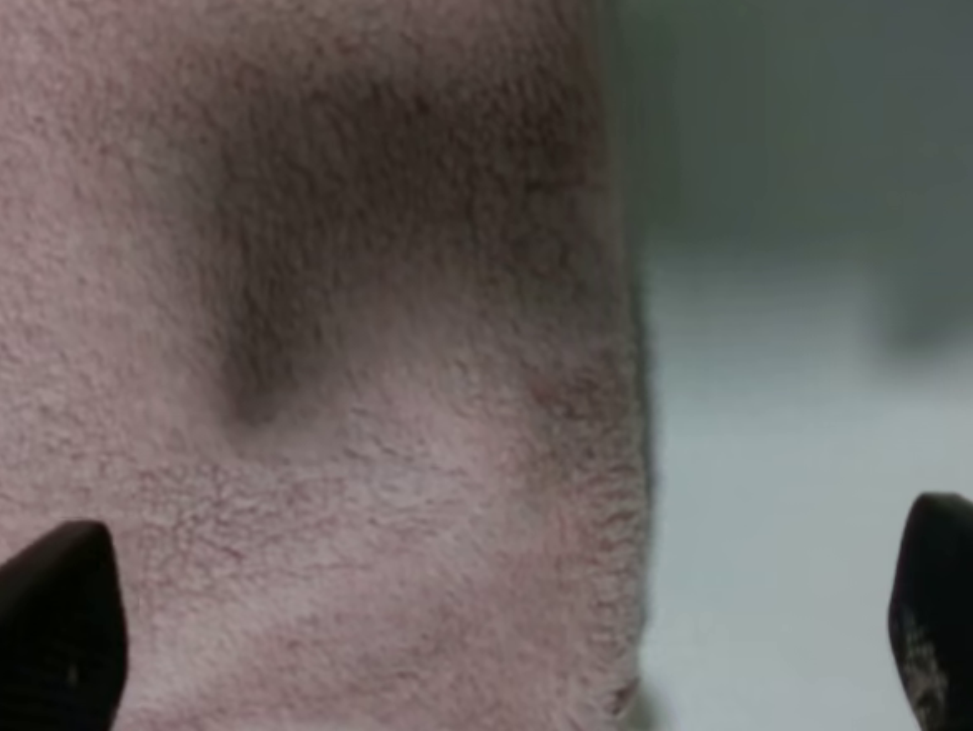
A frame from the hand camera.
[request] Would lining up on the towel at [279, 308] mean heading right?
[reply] no
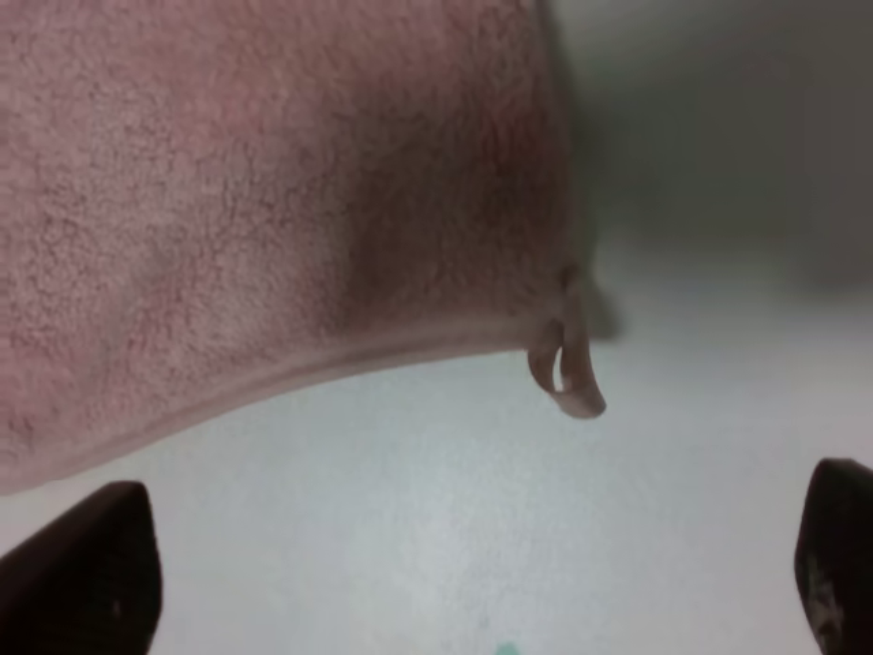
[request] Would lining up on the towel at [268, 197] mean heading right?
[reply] no
